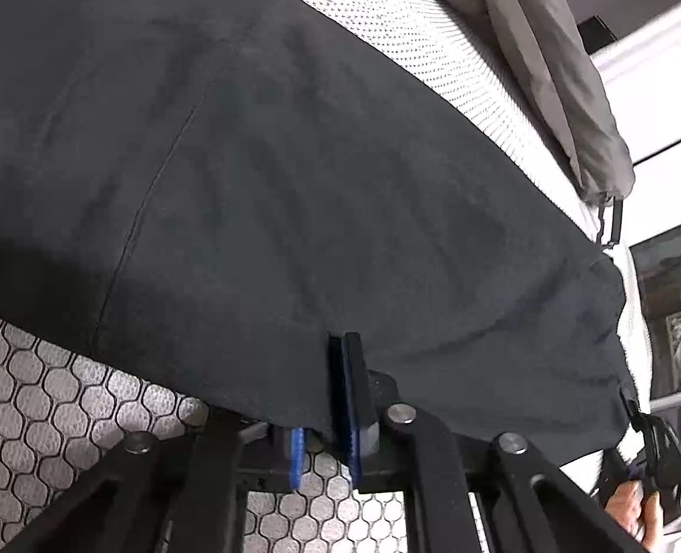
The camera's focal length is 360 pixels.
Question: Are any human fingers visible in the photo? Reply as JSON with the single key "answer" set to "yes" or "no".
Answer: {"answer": "yes"}

Question: The grey garment seen at [540, 32] is how far from the camera?
Answer: 40.2 cm.

Question: How far from the spot at pixel [567, 112] is the spot at pixel [195, 543]?
Answer: 64.4 cm.

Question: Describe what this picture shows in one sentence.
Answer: A black gripper is at the edge of a dark piece of fabric spread over a pale, textured surface, with a bundle of grey cloth at the upper right and part of a hand at the lower right.

Question: how far away is the spot at pixel [175, 487] from the grey garment seen at [540, 32]
Answer: 63.7 cm.

